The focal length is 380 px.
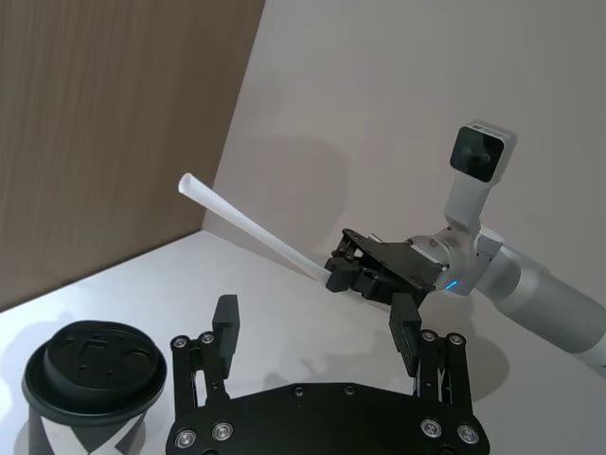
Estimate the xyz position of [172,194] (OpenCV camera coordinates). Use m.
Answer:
(-0.231, -0.066, 0.659)

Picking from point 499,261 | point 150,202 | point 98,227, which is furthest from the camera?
point 150,202

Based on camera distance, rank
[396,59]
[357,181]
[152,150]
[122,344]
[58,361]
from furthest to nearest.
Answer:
[357,181], [396,59], [152,150], [122,344], [58,361]

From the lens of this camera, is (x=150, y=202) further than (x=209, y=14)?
Yes

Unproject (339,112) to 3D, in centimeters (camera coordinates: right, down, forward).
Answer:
(6.8, -22.4, 69.9)

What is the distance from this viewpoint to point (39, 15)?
319mm

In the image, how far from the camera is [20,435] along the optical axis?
0.983 ft

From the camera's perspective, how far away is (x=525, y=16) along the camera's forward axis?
0.58 metres

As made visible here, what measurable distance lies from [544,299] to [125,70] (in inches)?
21.78

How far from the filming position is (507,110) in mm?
618

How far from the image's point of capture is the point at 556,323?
42.7cm

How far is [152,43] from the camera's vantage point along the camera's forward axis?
18.10 inches

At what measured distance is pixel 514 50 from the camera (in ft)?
1.95

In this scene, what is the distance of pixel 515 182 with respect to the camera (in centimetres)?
64.1

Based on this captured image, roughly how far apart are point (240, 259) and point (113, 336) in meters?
0.49

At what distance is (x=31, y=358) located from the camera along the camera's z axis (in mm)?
252

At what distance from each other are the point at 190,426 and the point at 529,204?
0.70 m

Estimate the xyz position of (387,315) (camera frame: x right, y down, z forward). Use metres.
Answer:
(0.169, 0.166, 0.747)

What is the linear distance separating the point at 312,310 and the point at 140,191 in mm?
345

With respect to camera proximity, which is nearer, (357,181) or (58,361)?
(58,361)

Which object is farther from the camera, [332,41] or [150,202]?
[332,41]

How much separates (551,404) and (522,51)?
65.1 centimetres

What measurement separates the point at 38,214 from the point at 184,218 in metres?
0.34
